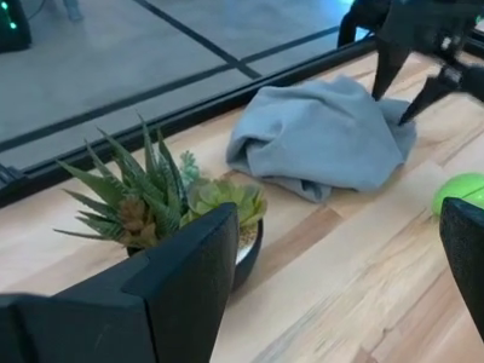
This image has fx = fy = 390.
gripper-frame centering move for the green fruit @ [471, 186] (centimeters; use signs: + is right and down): +15.6, +11.2
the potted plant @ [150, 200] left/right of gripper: left
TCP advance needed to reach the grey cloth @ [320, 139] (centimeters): 29.2
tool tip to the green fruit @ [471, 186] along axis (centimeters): 25.5
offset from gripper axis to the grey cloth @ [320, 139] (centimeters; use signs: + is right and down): +0.8, +7.5
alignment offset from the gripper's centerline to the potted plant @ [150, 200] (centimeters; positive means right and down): -11.2, +6.6
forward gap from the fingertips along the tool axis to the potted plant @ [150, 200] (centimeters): 13.7
